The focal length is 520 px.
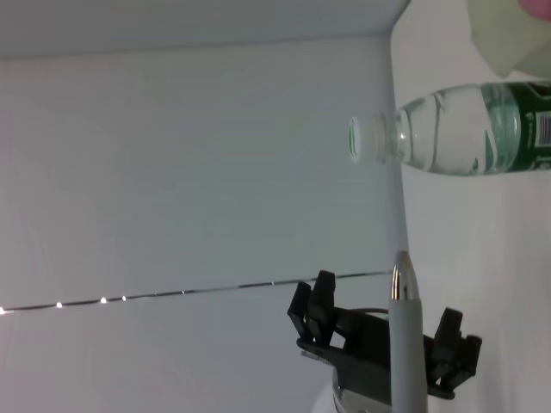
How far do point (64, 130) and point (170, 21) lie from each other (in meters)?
0.237

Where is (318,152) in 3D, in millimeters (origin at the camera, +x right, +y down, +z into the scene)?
(59, -87, 823)

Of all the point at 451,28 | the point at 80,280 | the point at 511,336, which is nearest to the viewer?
the point at 511,336

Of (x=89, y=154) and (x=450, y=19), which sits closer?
(x=450, y=19)

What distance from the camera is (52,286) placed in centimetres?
78.1

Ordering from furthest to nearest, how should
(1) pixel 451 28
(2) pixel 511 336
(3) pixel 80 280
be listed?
(3) pixel 80 280 > (1) pixel 451 28 > (2) pixel 511 336

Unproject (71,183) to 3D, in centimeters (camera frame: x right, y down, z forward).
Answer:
(-31.7, -3.6, 79.1)

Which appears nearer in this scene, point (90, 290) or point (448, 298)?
point (448, 298)

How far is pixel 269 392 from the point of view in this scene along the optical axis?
79.3 cm

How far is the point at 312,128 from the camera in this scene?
824mm

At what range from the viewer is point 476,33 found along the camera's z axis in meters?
0.416

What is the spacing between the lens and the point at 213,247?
0.802 meters

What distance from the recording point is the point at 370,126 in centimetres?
32.3

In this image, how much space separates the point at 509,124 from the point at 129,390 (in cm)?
66.7

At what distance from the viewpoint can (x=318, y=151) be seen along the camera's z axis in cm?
82.3

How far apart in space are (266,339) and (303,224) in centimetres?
18.4

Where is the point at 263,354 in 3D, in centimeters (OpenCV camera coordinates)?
(-2.7, 22.4, 79.6)

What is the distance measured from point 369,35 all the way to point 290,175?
0.844 ft

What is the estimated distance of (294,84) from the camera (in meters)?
0.826

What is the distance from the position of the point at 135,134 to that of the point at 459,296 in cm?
51.9

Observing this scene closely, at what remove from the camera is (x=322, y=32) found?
2.636ft

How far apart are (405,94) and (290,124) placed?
179 mm

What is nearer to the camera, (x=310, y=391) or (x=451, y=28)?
(x=451, y=28)
